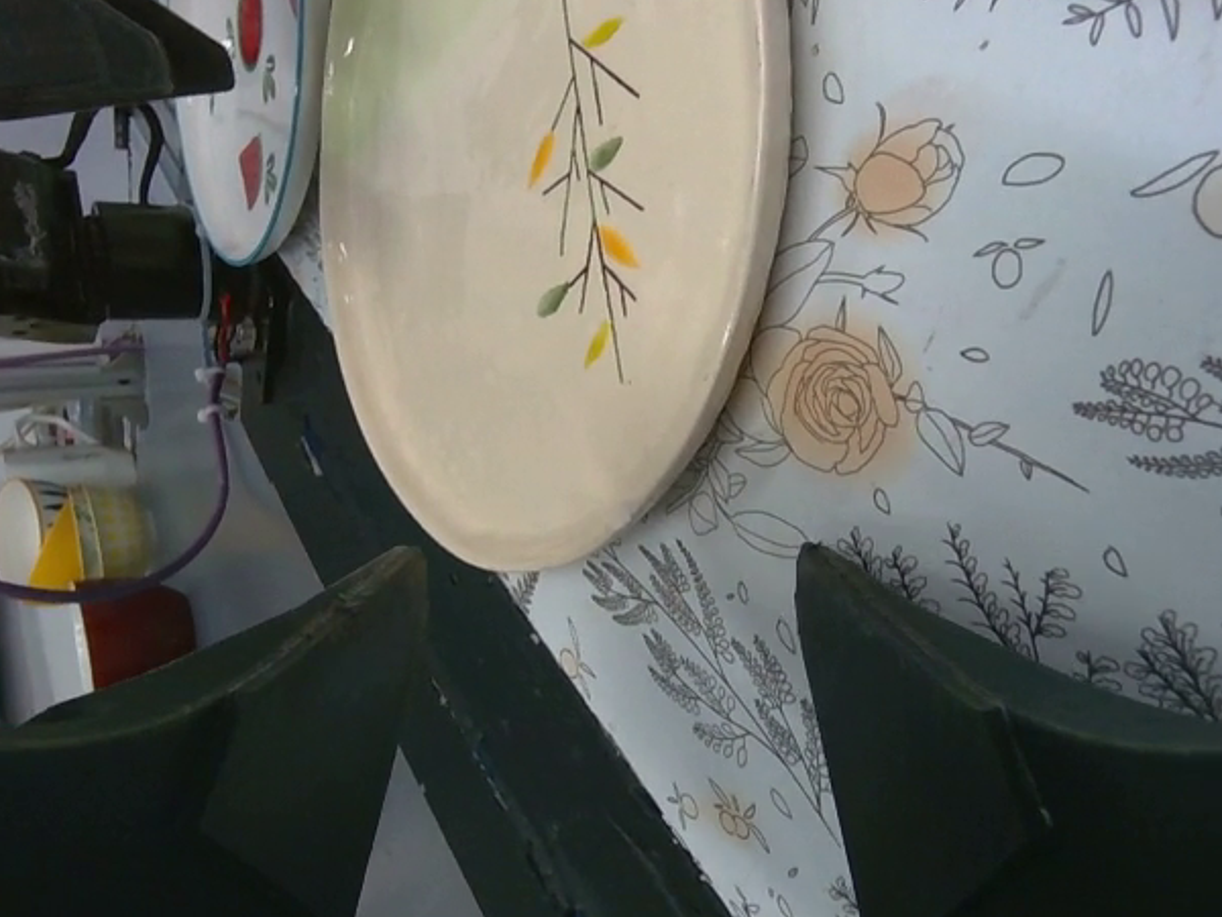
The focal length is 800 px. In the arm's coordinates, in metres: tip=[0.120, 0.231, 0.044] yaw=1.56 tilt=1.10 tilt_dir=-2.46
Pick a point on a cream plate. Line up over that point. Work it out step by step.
Cream plate: at (557, 143)
Spot straight below the gripper: (730, 542)
Error right in the picture ~ -0.046 m
Error up in the picture ~ 0.090 m
Picture right, in the arm's axes = (cos(yaw), sin(yaw)) = (cos(1.56), sin(1.56)) = (0.011, 1.000)
Picture up, in the arm's axes = (-sin(yaw), cos(yaw)) = (-1.000, 0.011)
Move = error right * picture right + error up * picture up = -0.046 * (0.011, 1.000) + 0.090 * (-1.000, 0.011) = (-0.091, -0.045) m
New position = tip + move = (0.120, 0.231) + (-0.091, -0.045) = (0.029, 0.186) m
Length of the move = sqrt((-0.091)**2 + (-0.045)**2) = 0.102 m
Lined up before moving (within 0.02 m)? 0.102 >= 0.02, so no
